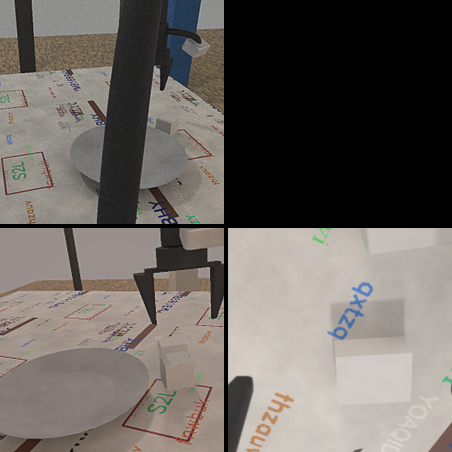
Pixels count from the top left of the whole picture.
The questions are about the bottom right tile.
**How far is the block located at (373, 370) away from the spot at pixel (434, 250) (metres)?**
0.073 meters.

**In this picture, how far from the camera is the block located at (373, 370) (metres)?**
0.198 meters.

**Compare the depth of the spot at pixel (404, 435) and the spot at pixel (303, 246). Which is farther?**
The spot at pixel (404, 435).

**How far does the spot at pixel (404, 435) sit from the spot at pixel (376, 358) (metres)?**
0.079 meters.

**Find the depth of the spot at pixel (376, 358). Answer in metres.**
0.195 meters.

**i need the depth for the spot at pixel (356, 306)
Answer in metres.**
0.201 meters.

